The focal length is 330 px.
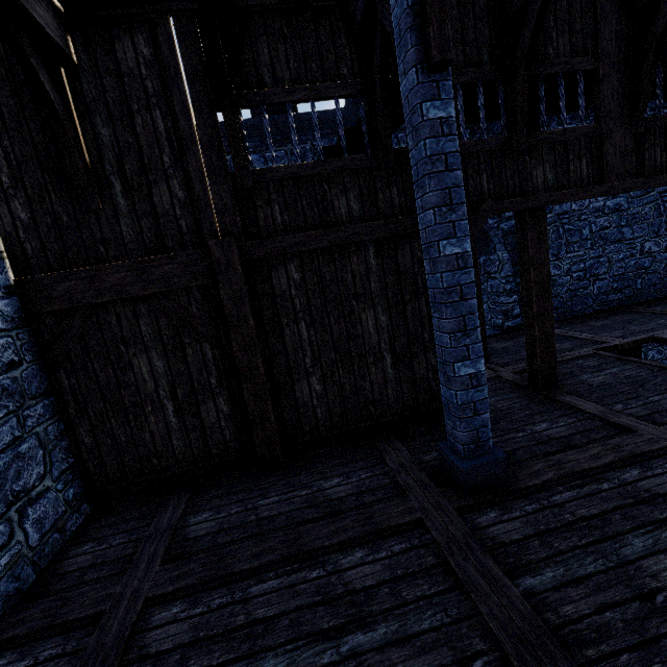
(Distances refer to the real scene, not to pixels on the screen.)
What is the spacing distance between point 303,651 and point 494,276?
976 cm

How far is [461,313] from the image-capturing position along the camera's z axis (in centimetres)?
332

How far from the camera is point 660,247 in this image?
10477mm

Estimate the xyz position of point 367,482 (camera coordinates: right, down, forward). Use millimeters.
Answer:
(418, 1832, 4113)

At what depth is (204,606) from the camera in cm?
284

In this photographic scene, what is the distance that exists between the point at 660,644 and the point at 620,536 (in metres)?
0.88

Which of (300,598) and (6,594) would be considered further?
(6,594)

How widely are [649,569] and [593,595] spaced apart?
525 mm

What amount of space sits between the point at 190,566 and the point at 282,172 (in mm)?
4592

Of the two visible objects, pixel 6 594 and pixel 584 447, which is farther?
pixel 584 447

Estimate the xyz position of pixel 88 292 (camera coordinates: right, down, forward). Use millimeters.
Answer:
(-3073, -515, 4176)

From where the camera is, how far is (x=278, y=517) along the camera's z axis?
3768mm

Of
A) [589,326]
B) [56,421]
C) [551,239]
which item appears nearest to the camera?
[56,421]

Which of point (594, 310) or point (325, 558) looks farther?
point (594, 310)

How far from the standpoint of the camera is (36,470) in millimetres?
3818

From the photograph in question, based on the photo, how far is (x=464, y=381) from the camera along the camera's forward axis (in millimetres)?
3426

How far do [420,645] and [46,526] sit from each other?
13.6ft

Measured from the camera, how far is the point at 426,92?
2.98 meters

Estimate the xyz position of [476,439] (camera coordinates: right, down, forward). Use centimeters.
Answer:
(152, 112, 354)

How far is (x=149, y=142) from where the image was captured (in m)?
4.10

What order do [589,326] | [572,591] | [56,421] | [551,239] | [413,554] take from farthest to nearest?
[551,239], [589,326], [56,421], [413,554], [572,591]

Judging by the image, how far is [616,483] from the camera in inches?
133

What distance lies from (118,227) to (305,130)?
7.28m
